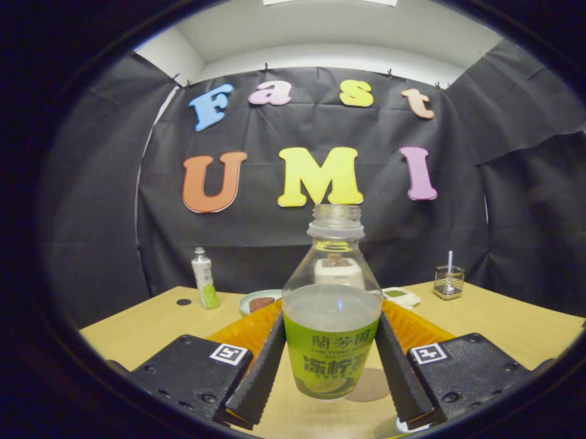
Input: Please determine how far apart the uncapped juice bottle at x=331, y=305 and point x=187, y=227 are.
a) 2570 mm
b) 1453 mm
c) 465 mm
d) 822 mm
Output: d
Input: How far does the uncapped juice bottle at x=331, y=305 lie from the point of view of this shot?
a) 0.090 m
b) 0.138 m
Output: a
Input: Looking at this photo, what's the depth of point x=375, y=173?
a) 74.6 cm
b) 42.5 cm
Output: a
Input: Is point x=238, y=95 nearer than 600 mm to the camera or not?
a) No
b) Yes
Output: a
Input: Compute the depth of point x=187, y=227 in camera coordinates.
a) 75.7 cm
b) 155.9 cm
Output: a
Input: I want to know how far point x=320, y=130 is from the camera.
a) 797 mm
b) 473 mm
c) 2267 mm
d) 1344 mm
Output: a
